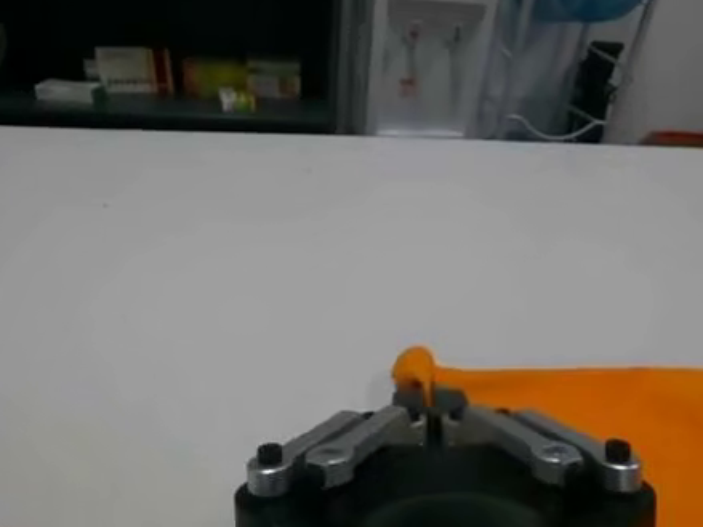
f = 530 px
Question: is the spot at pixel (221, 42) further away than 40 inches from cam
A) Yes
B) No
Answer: A

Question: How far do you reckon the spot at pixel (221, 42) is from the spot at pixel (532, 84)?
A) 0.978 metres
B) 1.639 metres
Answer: A

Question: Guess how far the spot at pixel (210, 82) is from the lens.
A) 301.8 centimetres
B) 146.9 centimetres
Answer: B

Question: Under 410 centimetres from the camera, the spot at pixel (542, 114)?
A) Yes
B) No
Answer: A

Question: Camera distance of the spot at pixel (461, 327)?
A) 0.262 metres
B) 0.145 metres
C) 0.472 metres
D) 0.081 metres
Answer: A

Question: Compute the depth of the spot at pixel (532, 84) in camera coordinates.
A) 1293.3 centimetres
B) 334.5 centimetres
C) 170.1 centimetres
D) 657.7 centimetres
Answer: C

